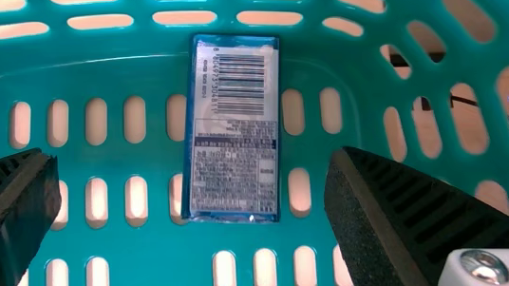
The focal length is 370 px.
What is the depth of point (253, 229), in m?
0.167
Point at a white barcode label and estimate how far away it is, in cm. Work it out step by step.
Pixel: (234, 122)
Edges: (233, 47), (233, 214)
Size in the image = 214 − 47 = 167 px
True size ≈ 6.8 cm
Depth = focal length × true size / size in the image = 370 × 6.8 / 167 = 15.1 cm
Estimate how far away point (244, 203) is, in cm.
14.5
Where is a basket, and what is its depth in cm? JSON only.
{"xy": [63, 60], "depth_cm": 17.3}
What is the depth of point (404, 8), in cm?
12.2
